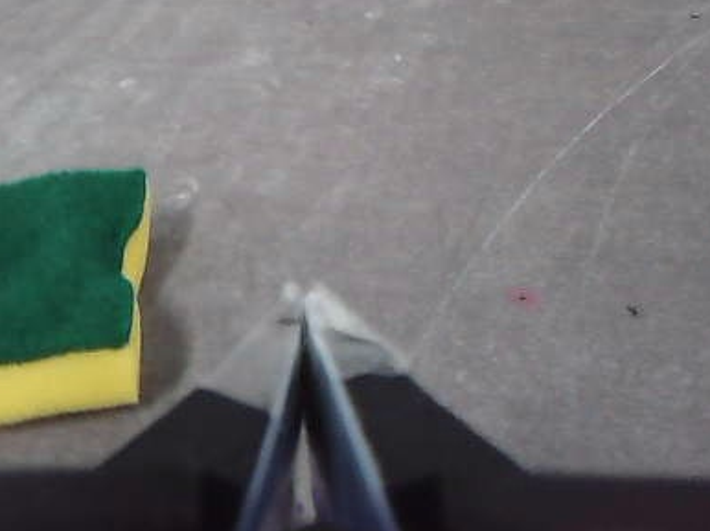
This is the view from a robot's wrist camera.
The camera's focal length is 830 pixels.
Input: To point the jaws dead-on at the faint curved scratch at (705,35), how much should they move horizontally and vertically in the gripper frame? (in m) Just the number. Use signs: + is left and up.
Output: [-0.223, -0.035]
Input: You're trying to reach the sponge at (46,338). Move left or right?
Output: left
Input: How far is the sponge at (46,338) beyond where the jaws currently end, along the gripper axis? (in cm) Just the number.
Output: 11.2
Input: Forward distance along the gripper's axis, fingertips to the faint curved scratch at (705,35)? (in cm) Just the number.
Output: 33.8
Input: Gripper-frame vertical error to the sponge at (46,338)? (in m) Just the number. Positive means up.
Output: -0.080
